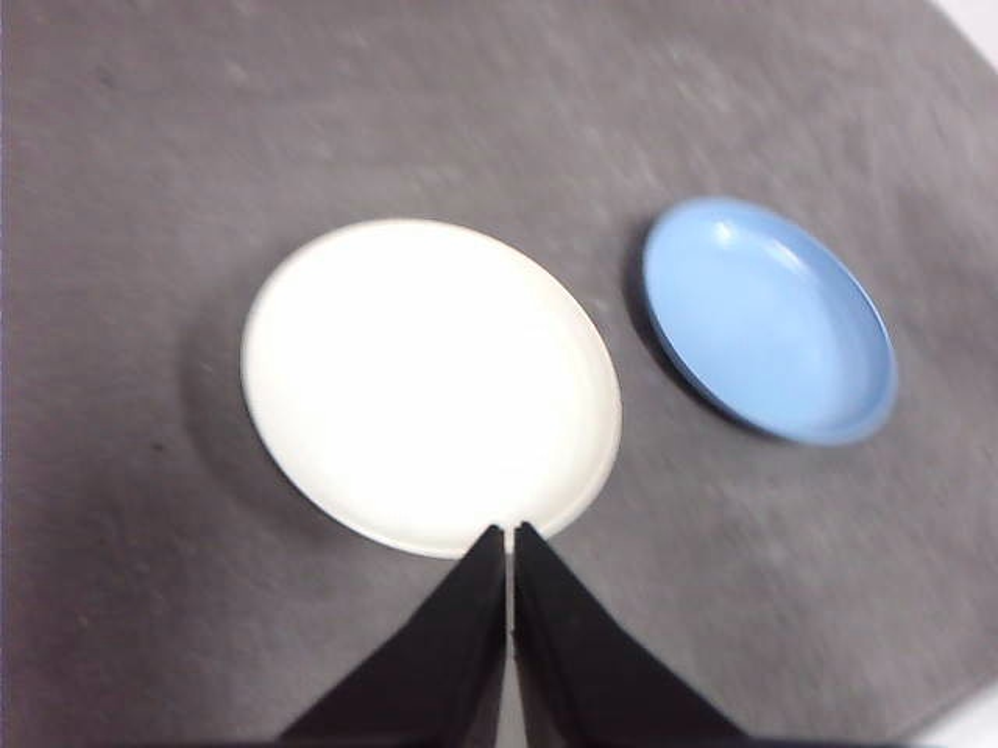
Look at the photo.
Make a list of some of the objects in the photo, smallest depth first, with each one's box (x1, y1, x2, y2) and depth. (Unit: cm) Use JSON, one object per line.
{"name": "white plate", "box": [242, 220, 621, 558], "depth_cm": 39.4}
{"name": "blue plate", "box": [642, 198, 897, 444], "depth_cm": 51.8}

